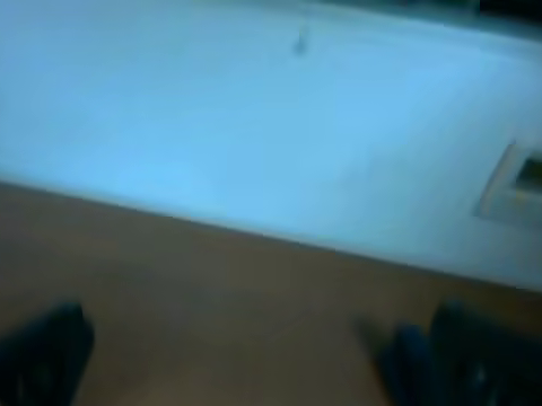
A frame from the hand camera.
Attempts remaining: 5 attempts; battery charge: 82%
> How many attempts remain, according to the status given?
5 attempts
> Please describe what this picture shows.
The picture is a blurry, dim view of a pale bluish area meeting a brown area along a slanted line, with dark shapes in the lower corners.
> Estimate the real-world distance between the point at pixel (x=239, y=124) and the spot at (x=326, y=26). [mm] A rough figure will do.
Around 194 millimetres.
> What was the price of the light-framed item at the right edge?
The price of that item cannot be determined from the photo.
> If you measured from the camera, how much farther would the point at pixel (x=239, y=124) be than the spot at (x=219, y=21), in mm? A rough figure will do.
The point at pixel (x=239, y=124) is farther by 78 millimetres.
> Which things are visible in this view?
A pale bluish surface, a brown surface, a light-framed item with a dark centre, and dark shapes at the lower corners are visible.
